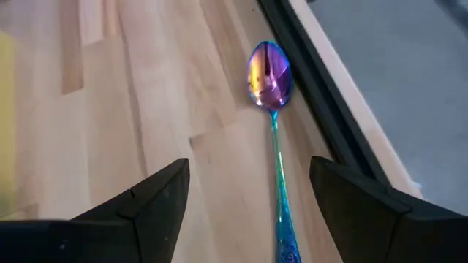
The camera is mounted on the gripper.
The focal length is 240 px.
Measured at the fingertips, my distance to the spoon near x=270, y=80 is 9.4 cm.
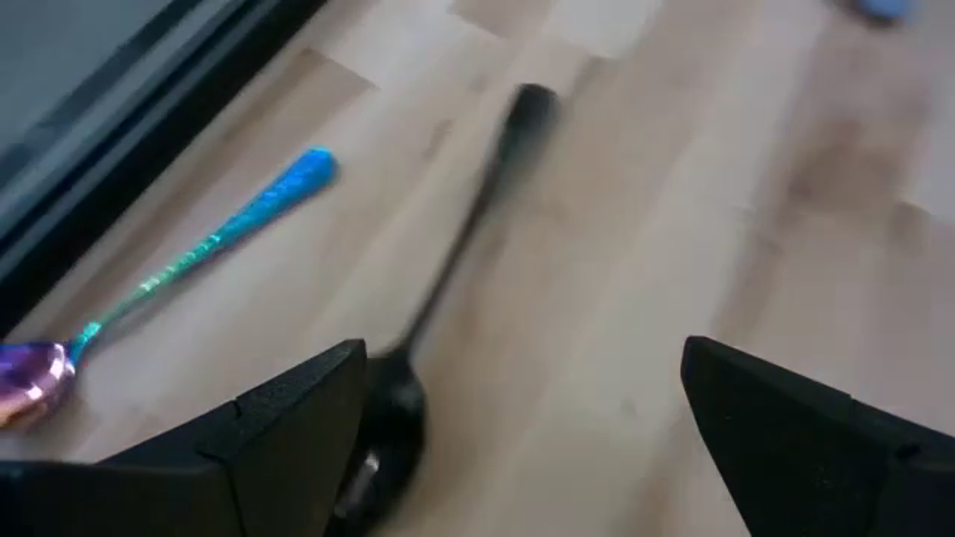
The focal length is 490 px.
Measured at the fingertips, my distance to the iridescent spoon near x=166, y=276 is 15.6 cm.
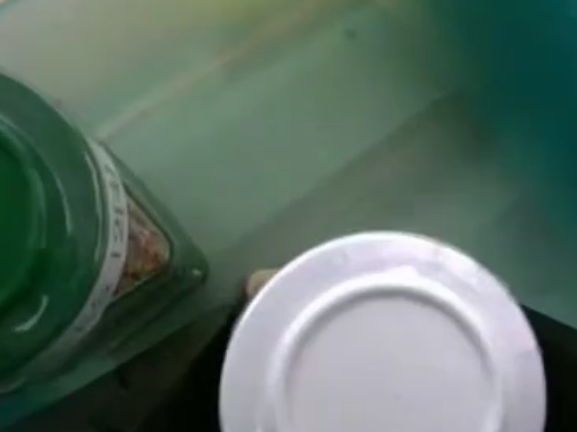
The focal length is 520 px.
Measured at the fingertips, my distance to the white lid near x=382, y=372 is 3.8 cm.
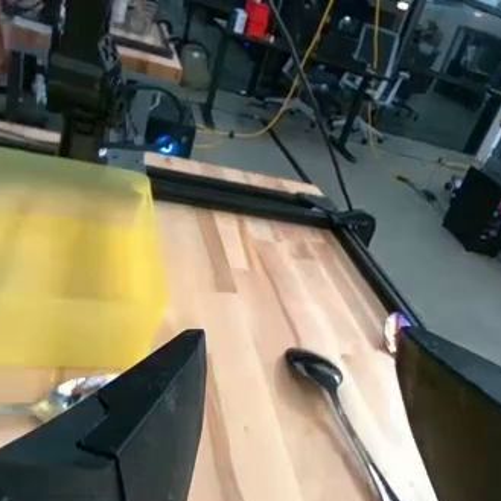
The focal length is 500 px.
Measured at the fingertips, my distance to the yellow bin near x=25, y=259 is 44.2 cm.
